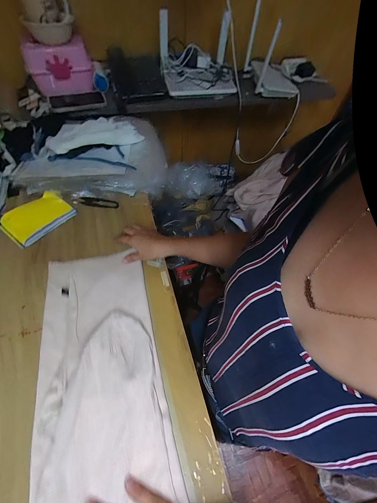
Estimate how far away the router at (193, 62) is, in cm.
68.7
